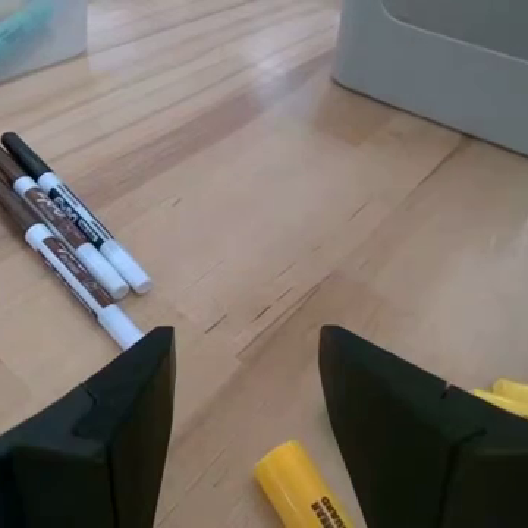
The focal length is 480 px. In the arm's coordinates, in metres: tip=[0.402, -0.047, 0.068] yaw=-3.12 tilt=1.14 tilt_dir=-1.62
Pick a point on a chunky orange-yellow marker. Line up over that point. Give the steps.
Chunky orange-yellow marker: at (294, 489)
Spot straight below the gripper: (206, 479)
Offset right in the image ≈ 0.025 m
Offset up in the image ≈ -0.009 m
Image right, in the arm's axes = (cos(yaw), sin(yaw)) = (cos(-3.12), sin(-3.12)) = (-1.000, -0.022)
Image up, in the arm's axes = (-sin(yaw), cos(yaw)) = (0.022, -1.000)
Move = offset right * image right + offset up * image up = 0.025 * (-1.000, -0.022) + (-0.009) * (0.022, -1.000) = (-0.025, 0.008) m
New position = tip + move = (0.402, -0.047) + (-0.025, 0.008) = (0.377, -0.039) m
Distance to move = sqrt((-0.025)^2 + 0.008^2) = 0.026 m
Already lined up (within 0.02 m)? 0.026 >= 0.02, so no
